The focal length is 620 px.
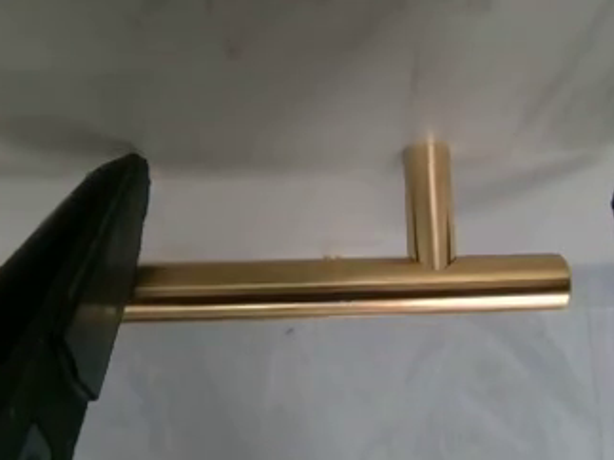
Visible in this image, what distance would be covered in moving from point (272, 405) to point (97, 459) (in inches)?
5.64

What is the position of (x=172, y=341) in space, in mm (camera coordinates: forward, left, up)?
(537, 112, -92)

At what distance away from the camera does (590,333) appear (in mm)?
564

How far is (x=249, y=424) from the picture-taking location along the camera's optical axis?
0.534 m

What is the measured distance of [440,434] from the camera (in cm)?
54.4

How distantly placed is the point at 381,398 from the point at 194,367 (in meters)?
0.160

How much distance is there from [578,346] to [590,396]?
0.044 metres

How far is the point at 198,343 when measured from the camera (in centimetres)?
53.9

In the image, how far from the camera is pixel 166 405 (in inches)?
20.88

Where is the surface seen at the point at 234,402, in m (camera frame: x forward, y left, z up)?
(0.535, 0.060, -0.143)

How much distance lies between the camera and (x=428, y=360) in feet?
1.808

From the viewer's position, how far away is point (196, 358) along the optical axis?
537 millimetres

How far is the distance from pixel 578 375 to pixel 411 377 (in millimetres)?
154

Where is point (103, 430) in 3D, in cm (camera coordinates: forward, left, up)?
(52.2, 16.3, -16.1)

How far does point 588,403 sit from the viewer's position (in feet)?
1.824

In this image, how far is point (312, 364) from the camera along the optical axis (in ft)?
1.783
